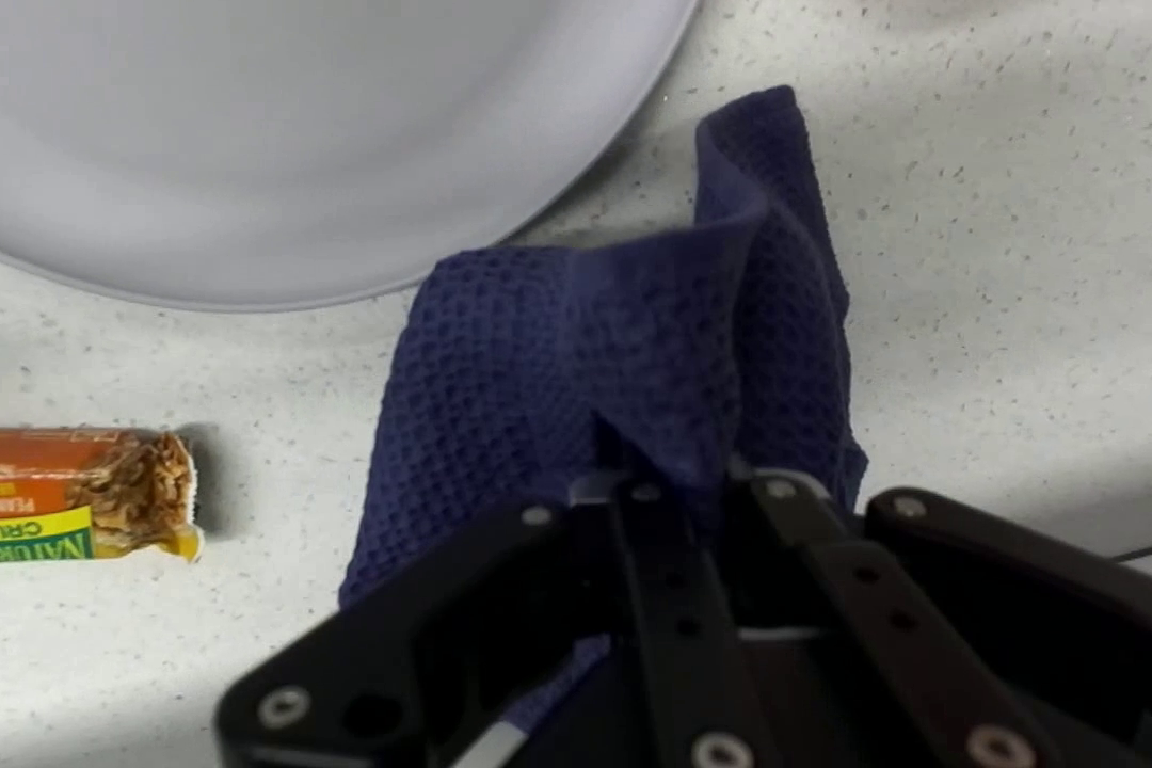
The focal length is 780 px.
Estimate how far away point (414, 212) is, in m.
0.242
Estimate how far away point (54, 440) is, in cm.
25.1
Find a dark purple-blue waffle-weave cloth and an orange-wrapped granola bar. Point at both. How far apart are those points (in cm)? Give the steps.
Dark purple-blue waffle-weave cloth: at (606, 353), depth: about 12.9 cm
Orange-wrapped granola bar: at (15, 495), depth: about 23.8 cm
Difference in the image plane: about 17.3 cm
Depth difference = 23.8 - 12.9 = 10.9 cm
Straight-line distance = sqrt(difference in the image plane^2 + depth difference^2) = sqrt(17.3^2 + 10.9^2) = 20.4 cm
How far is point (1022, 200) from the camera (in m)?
0.289
